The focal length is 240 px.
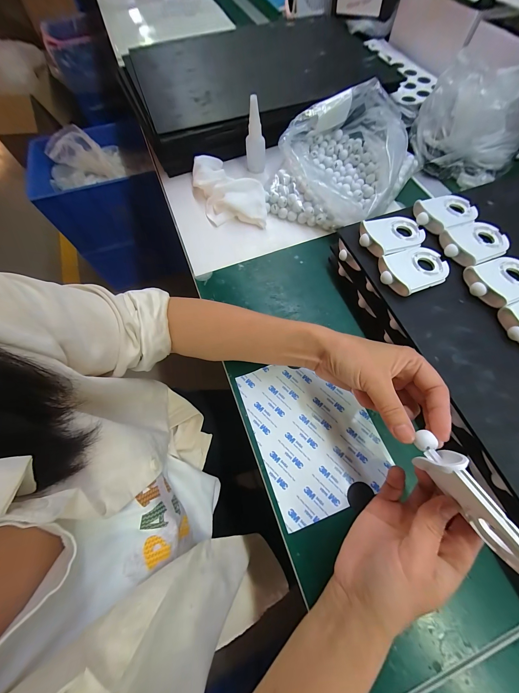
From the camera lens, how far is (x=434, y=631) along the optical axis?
0.222m

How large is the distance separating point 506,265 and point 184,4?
1.170 meters

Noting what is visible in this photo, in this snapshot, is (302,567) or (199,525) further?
(199,525)

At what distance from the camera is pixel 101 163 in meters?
0.978

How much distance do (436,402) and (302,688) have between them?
0.240 metres

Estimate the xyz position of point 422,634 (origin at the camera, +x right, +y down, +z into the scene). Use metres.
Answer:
(0.148, 0.261, 0.221)

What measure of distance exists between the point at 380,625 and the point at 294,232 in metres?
0.463

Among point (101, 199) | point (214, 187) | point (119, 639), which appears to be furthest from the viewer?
point (101, 199)

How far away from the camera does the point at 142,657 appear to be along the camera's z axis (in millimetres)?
176

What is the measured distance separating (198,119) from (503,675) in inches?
30.75

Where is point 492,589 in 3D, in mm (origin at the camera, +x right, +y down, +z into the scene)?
(225, 234, 235)

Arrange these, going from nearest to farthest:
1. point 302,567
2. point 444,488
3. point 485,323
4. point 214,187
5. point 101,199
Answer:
point 444,488 → point 302,567 → point 485,323 → point 214,187 → point 101,199

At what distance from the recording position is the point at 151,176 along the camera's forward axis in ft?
2.844

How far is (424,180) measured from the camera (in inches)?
19.31

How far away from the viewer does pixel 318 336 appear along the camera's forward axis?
0.248m

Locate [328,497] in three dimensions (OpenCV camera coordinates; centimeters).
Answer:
(7.4, 16.2, 26.3)

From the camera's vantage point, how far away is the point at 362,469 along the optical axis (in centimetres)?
27.3

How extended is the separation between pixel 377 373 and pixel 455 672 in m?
0.268

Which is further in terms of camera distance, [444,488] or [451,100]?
[451,100]

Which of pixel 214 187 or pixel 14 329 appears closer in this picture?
pixel 14 329

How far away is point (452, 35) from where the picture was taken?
0.633m

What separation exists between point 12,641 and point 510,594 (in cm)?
39.6

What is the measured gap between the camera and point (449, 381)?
0.254 metres
